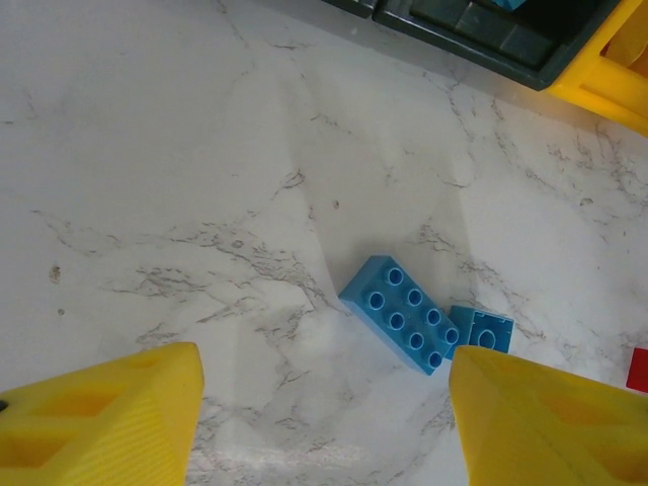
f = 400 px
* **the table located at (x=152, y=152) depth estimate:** 18.4 centimetres.
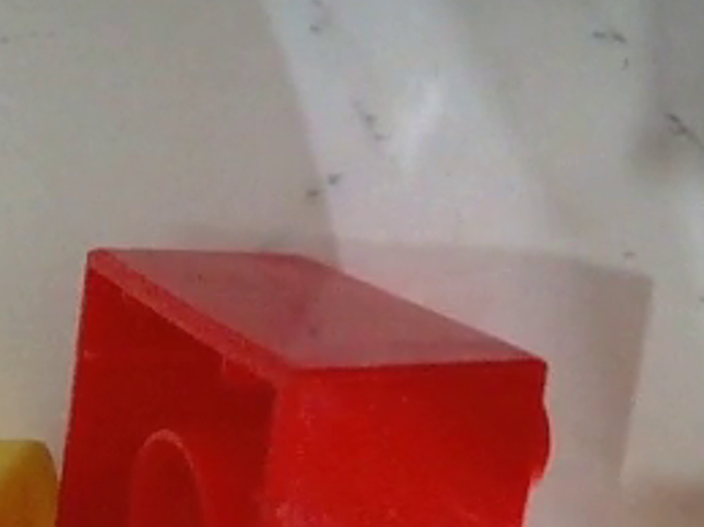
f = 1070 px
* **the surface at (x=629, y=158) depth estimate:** 9.1 centimetres.
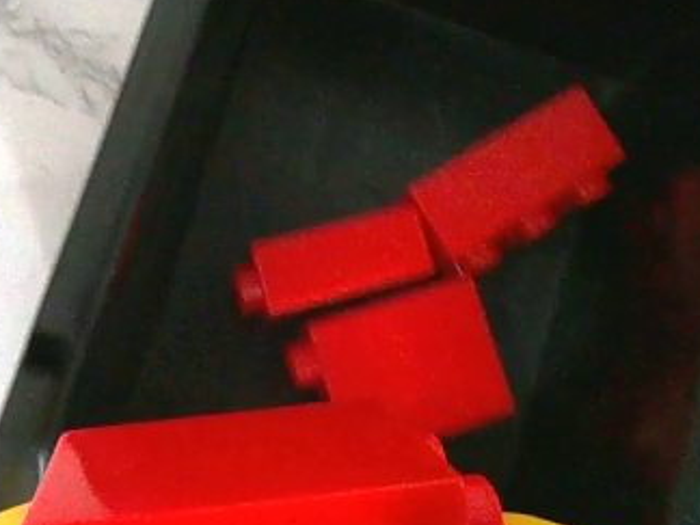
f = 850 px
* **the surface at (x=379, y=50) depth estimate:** 22.8 centimetres.
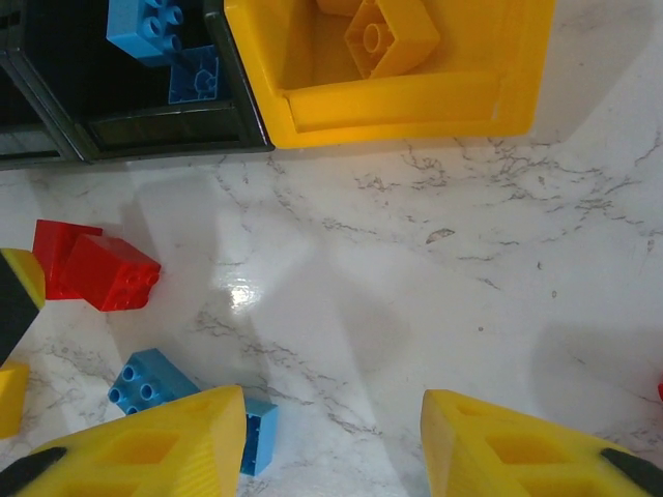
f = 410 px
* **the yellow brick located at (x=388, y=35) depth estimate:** 19.8 centimetres.
